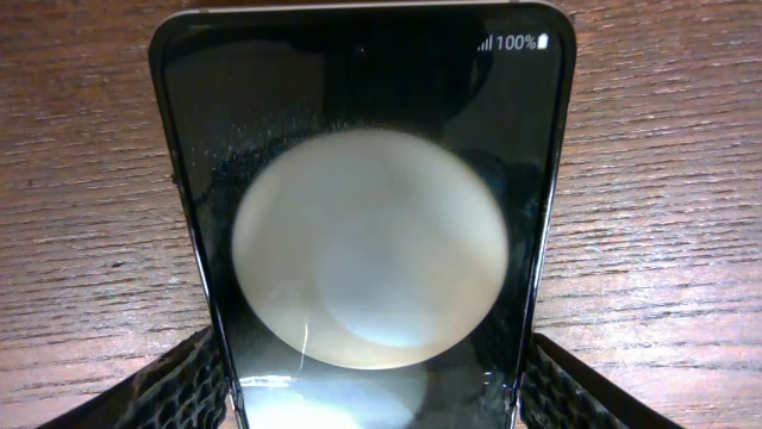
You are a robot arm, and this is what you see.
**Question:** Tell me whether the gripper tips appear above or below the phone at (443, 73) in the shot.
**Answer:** below

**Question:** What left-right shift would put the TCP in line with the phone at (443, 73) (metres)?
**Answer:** 0.012 to the right

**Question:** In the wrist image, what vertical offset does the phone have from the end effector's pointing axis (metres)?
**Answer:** 0.065 up

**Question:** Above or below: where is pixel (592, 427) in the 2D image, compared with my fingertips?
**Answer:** below

